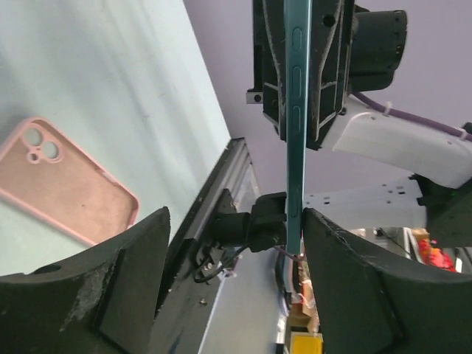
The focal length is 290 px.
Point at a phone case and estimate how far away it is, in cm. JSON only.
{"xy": [49, 178], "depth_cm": 25.7}
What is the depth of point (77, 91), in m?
0.30
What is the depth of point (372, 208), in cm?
40.6
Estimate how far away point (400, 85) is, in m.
0.60
